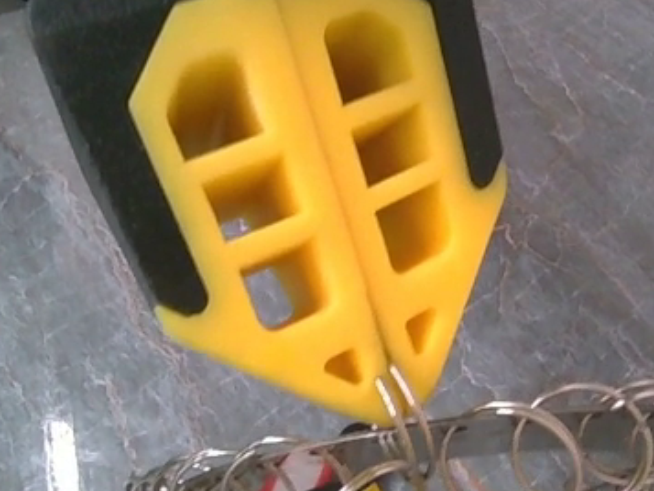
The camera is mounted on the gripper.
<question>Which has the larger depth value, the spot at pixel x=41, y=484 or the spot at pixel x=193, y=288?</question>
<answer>Looks like the spot at pixel x=41, y=484.</answer>
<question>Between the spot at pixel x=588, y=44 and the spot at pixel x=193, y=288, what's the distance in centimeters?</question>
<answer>Around 37.1cm, point to point.</answer>
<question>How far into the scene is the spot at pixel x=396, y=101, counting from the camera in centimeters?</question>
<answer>Close to 9.2cm.</answer>
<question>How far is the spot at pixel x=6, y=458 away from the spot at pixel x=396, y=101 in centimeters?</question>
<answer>Straight line: 26.1cm.</answer>
